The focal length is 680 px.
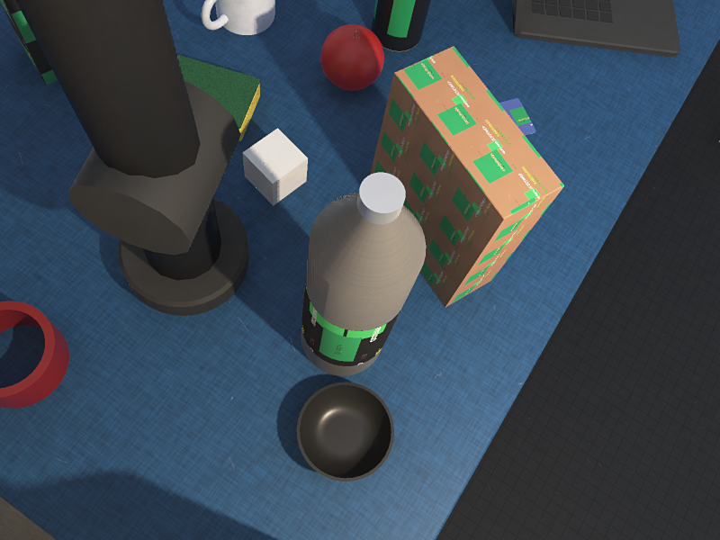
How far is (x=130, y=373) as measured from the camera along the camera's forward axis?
0.684m

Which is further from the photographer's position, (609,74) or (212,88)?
(609,74)

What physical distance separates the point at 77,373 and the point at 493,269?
1.429 ft

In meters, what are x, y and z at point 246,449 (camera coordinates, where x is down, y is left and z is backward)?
(0.176, 0.112, -0.668)

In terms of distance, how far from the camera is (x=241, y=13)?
0.828 m

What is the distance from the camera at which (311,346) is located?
2.164ft

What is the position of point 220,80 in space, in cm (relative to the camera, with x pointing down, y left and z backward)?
(-22.1, 16.3, -79.3)

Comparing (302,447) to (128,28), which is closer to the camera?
(128,28)

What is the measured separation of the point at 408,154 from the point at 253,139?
23.7 cm

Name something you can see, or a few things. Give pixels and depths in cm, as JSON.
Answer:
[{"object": "block", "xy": [275, 166], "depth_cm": 73.6}, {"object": "bowl", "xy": [345, 431], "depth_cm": 68.1}, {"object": "box", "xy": [461, 172], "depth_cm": 57.5}, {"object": "bottle", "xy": [359, 274], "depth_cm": 47.9}]

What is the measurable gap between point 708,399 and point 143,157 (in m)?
1.535

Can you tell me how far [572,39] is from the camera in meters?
0.903

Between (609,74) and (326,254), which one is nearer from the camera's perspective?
(326,254)

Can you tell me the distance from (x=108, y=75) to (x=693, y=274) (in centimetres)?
166.5

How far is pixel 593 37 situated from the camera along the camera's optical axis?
0.907 metres

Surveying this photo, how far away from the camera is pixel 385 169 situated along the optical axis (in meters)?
0.711

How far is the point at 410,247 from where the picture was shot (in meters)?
0.484

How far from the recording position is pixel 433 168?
2.022 feet
